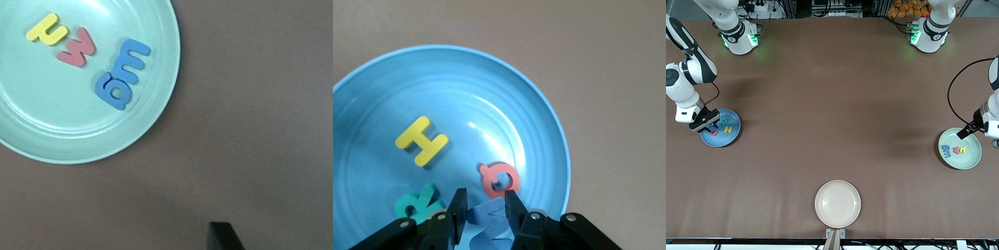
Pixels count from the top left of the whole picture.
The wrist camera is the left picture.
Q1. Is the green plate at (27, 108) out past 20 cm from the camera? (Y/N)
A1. Y.

